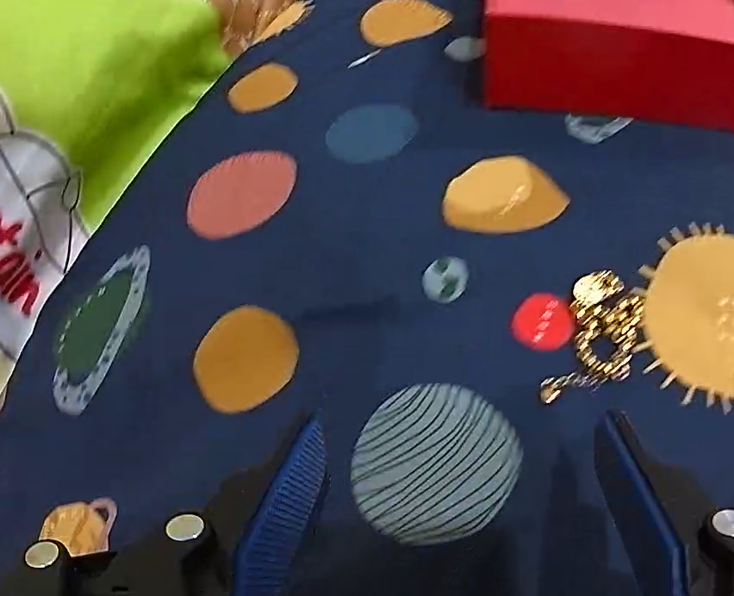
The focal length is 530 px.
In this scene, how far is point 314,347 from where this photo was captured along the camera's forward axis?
168mm

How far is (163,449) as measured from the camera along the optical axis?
15.6 centimetres

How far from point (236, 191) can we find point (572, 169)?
138 millimetres

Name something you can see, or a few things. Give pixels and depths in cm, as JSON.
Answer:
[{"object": "tray", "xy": [671, 84], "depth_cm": 18.4}, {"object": "planet-print sheet", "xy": [370, 282], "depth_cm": 17.9}]

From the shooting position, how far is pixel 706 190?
178 mm

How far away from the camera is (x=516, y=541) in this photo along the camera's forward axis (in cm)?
12.6

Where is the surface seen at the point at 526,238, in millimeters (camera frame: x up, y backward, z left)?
(21, -179, -56)

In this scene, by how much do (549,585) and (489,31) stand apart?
7.71 inches

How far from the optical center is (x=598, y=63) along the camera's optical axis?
0.187m

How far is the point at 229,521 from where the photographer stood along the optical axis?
83 millimetres

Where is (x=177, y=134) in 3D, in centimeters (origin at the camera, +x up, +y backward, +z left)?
(8.2, -25.3, 10.0)

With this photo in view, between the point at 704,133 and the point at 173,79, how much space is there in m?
0.271

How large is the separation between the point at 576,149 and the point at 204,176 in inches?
6.36

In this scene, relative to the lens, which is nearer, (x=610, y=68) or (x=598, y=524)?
(x=598, y=524)

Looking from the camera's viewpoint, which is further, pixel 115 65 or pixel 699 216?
pixel 115 65

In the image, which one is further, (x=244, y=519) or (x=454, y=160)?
(x=454, y=160)

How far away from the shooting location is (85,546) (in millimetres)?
140

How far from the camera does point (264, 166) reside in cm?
22.3
